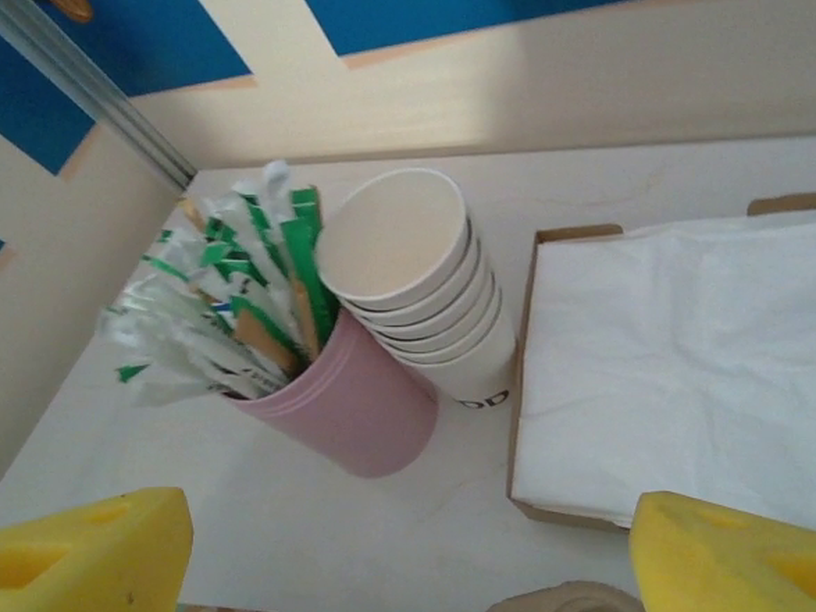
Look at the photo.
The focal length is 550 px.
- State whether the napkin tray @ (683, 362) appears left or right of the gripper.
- My answer: right.
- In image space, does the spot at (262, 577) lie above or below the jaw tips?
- The spot at (262, 577) appears below the jaw tips in the picture.
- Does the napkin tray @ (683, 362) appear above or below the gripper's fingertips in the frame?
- In the frame, the napkin tray @ (683, 362) is above the gripper's fingertips.
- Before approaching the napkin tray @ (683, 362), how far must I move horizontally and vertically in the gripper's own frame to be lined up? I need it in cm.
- It's 17.2 cm to the right and 10.4 cm down in the gripper's frame.
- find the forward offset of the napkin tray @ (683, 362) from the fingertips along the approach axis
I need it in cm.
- That'd be 22.5 cm.
